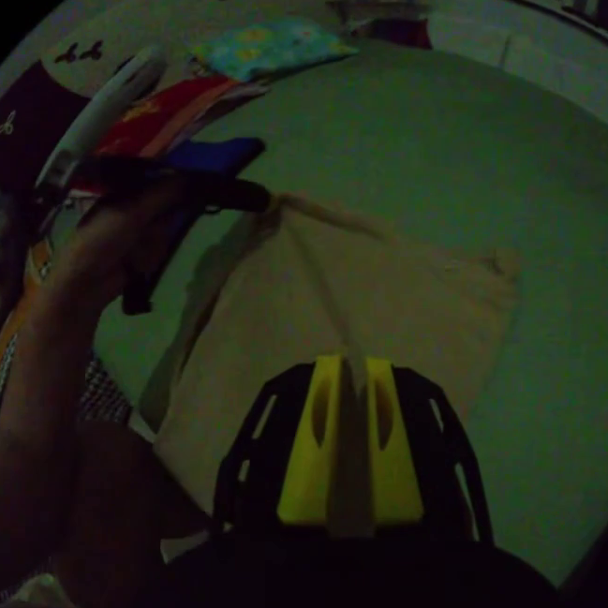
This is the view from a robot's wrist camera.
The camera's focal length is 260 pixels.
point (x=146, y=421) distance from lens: 340mm.
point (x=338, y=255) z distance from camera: 337mm.
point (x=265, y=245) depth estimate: 384mm.
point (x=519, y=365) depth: 216mm.
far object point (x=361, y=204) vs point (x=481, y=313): Point (x=361, y=204).
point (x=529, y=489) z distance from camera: 153mm.
